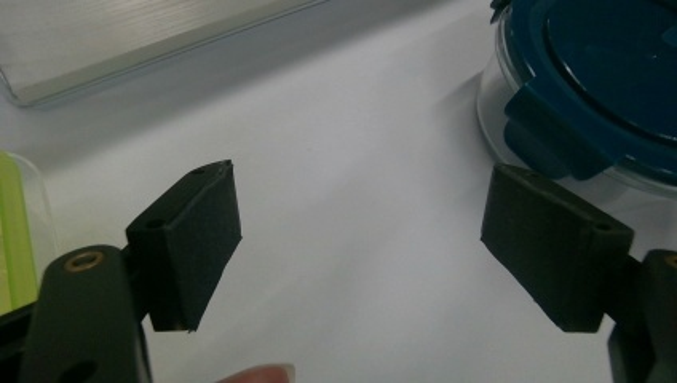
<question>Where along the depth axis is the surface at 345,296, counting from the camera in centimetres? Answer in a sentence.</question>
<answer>In this image, the depth of the surface at 345,296 is roughly 16.8 cm.</answer>
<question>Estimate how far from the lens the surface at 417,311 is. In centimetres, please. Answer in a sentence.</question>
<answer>The surface at 417,311 appears at a camera distance of 17.0 cm.</answer>
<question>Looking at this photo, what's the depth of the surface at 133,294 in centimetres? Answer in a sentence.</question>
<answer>Relative to the camera, the surface at 133,294 sits at a depth of 6.4 cm.</answer>
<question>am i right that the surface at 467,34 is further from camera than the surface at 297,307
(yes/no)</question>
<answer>Yes</answer>
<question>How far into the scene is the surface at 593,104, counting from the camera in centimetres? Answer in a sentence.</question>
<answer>The distance from the camera to the surface at 593,104 is 15.5 cm.</answer>
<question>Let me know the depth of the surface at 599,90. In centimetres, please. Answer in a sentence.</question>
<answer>The camera sees the surface at 599,90 at a depth of 15.6 cm.</answer>
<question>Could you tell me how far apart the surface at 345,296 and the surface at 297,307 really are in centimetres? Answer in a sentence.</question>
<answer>The distance from the surface at 345,296 to the surface at 297,307 is 2.4 cm.</answer>
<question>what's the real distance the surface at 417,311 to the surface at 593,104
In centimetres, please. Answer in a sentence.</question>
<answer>The surface at 593,104 lies at a distance from the surface at 417,311 of about 12.5 cm.</answer>
